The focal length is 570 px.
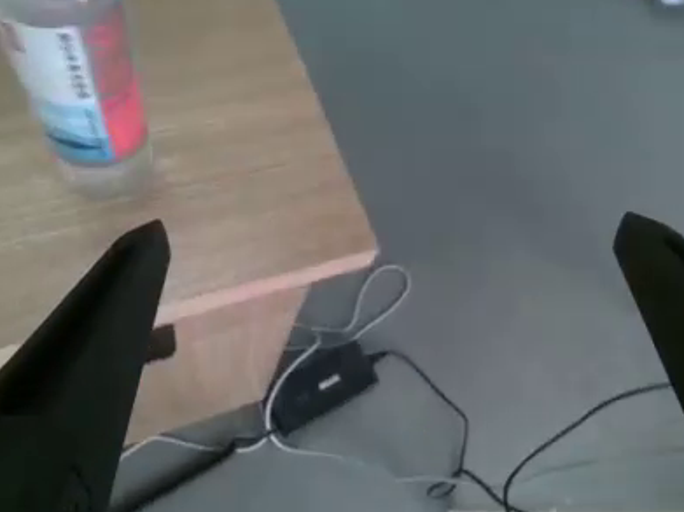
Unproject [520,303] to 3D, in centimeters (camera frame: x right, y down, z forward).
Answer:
(42.0, 11.1, 132.4)

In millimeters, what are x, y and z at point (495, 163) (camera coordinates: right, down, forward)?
(398, -239, 1462)

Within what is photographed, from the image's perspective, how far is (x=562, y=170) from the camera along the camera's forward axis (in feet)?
4.93

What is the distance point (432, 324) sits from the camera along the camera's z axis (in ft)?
4.09

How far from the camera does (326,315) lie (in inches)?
47.02

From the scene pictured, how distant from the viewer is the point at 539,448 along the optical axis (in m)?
1.20

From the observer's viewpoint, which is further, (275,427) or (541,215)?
(541,215)

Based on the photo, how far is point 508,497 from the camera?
3.726 feet

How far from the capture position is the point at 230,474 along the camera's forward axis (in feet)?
3.32

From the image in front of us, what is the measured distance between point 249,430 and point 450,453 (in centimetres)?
40.8

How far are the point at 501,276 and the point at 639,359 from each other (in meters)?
0.38

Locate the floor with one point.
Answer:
(576, 110)

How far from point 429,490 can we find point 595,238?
30.67 inches

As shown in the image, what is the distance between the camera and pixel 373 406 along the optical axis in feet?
3.72

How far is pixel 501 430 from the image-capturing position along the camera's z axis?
1188 millimetres

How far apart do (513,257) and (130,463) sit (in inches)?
37.23
